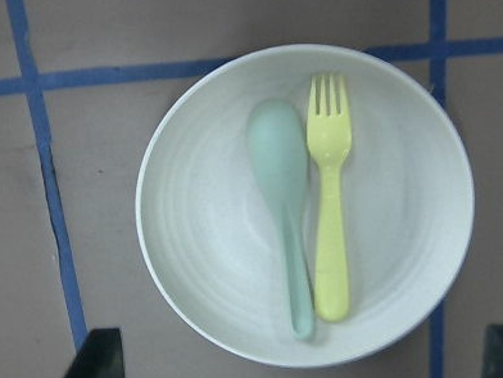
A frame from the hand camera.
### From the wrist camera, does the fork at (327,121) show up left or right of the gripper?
right

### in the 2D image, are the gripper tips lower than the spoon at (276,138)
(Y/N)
Y

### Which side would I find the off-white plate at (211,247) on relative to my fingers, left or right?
left

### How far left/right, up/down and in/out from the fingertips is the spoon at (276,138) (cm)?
left 0.6 centimeters, up 3.2 centimeters, forward 20.1 centimeters

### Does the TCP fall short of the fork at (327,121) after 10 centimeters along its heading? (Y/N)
Y

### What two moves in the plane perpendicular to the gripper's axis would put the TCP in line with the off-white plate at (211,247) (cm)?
left 4.7 centimeters, down 3.9 centimeters

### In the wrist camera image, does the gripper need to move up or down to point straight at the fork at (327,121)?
up

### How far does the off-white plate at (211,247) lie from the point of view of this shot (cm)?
~38.0 centimeters

